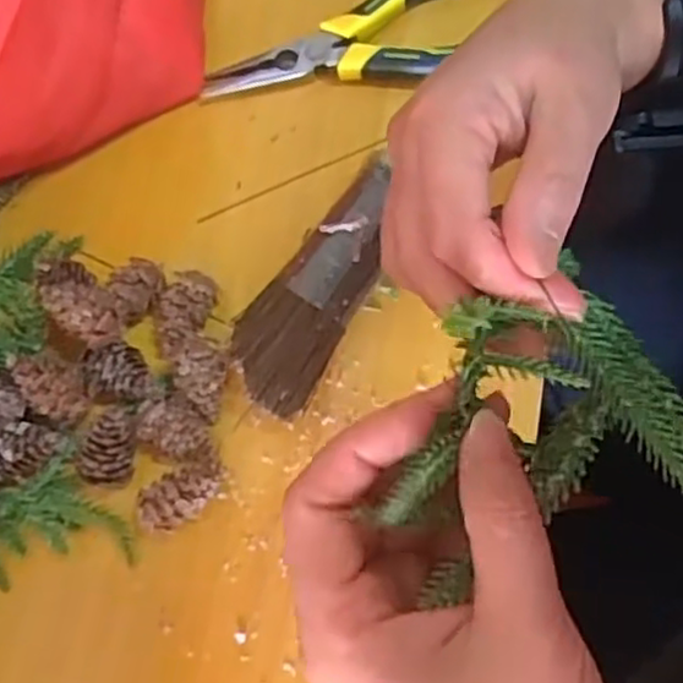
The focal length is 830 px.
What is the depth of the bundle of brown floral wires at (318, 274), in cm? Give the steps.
Opposite edges: (386, 158), (251, 399)
Real span ≈ 12.3 cm
Span in pixels = sqrt((386 - 251)^2 + (399 - 158)^2) = 276 px
Depth = focal length * real span / span in pixels = 830 * 12.3 / 276 = 37.0 cm
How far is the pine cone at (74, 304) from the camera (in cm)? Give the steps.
Opposite edges: (49, 266), (109, 341)
Real span ≈ 4.0 cm
Span in pixels = sqrt((109 - 49)^2 + (341 - 266)^2) = 96 px
Depth = focal length * real span / span in pixels = 830 * 4.0 / 96 = 34.6 cm
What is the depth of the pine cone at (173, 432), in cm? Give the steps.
Opposite edges: (136, 429), (210, 429)
Real span ≈ 3.1 cm
Span in pixels = 210 - 136 = 74 px
Depth = focal length * real span / span in pixels = 830 * 3.1 / 74 = 34.8 cm
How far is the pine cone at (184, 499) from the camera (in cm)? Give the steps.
Opposite edges: (138, 516), (221, 475)
Real span ≈ 3.8 cm
Span in pixels = sqrt((221 - 138)^2 + (516 - 475)^2) = 93 px
Depth = focal length * real span / span in pixels = 830 * 3.8 / 93 = 33.9 cm
